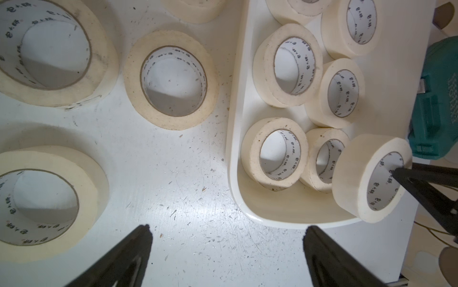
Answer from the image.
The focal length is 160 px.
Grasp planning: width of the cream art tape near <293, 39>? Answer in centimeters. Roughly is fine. That'd be about 12 cm.
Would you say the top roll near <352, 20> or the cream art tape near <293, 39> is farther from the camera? My answer is the top roll.
